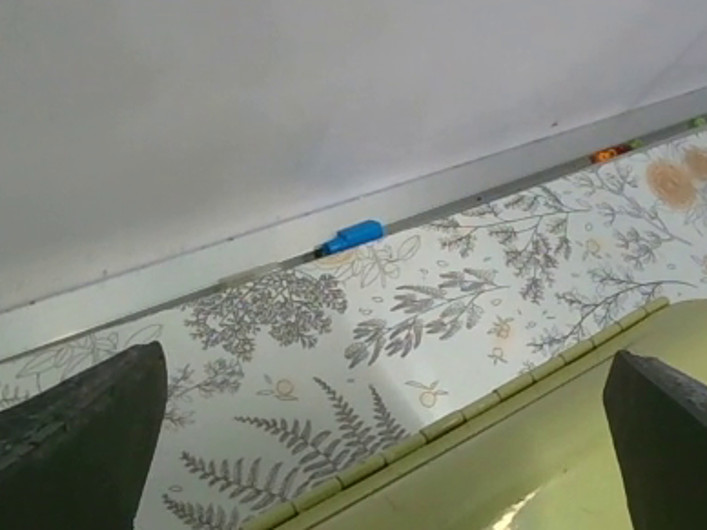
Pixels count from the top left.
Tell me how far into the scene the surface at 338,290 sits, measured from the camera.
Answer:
That's 16.0 inches.
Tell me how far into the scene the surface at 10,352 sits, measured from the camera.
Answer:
That's 13.9 inches.
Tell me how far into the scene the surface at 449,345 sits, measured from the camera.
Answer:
That's 16.2 inches.
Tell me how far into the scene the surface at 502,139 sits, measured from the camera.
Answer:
That's 19.3 inches.
